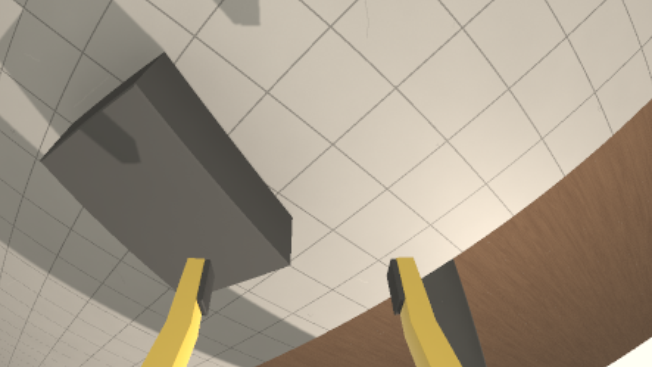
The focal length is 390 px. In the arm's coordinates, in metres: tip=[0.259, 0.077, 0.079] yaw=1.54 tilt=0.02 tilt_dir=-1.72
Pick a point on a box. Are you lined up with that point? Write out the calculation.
Box: at (171, 182)
Going straight down, the gripper lands at: (302, 171)
Gap right in the image ≈ -0.052 m
Gap up in the image ≈ 0.019 m (as if seen from straight overhead; perspective puts the point's pixel below the landing spot)
Image right, in the arm's axes = (cos(yaw), sin(yaw)) = (cos(1.54), sin(1.54)) = (0.031, 1.000)
Image up, in the arm's axes = (-sin(yaw), cos(yaw)) = (-1.000, 0.031)
Move = gap right × image right + gap up × image up = -0.052 × (0.031, 1.000) + 0.019 × (-1.000, 0.031) = (-0.021, -0.051) m
Goal = tip + move = (0.259, 0.077) + (-0.021, -0.051) = (0.238, 0.026) m
Length of the move = √((-0.021)² + (-0.051)²) = 0.055 m
Lined up (within 0.02 m)? 0.055 ≥ 0.02, so no
